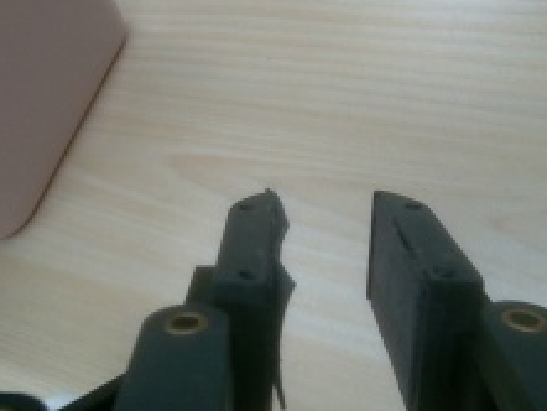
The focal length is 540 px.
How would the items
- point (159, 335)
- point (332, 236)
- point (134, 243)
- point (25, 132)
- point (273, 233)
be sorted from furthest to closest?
point (25, 132)
point (134, 243)
point (332, 236)
point (273, 233)
point (159, 335)

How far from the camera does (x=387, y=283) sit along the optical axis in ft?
0.299

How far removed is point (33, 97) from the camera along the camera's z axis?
0.258 meters

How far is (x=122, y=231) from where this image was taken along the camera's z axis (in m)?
0.237

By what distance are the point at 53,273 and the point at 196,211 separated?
0.070m

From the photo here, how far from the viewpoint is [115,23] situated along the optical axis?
28.5 centimetres

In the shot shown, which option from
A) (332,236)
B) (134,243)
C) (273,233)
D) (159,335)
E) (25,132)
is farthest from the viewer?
(25,132)

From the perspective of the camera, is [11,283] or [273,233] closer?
[273,233]

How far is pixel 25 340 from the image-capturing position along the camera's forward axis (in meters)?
0.226

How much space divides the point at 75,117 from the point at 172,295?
117mm

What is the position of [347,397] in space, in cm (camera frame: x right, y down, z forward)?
(2.6, 6.6, 18.6)

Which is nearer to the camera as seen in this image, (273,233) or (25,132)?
(273,233)

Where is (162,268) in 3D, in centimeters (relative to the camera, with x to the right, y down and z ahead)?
(-4.6, 2.6, 22.3)

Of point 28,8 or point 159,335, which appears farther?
point 28,8

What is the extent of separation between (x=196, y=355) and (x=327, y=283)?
5.61 inches

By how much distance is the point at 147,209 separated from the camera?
0.239m

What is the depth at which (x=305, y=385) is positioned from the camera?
19.1 cm

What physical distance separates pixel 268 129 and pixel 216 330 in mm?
181

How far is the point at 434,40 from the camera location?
0.242 metres

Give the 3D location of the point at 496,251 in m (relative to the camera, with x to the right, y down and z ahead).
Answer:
(0.081, 0.017, 0.194)

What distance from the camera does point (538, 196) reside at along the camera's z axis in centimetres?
19.9

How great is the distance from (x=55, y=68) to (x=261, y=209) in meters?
0.207
